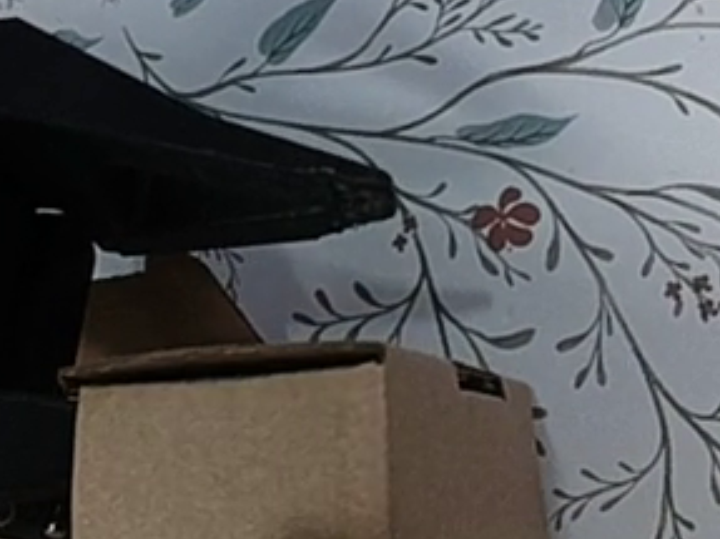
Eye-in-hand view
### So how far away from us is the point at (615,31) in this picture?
Maybe 7.5 inches.

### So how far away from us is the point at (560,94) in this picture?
Maybe 7.7 inches.

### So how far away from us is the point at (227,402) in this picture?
Maybe 4.3 inches.

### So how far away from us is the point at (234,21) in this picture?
Maybe 9.8 inches.

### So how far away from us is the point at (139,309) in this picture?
Maybe 8.1 inches.

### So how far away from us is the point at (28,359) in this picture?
Maybe 6.5 inches.

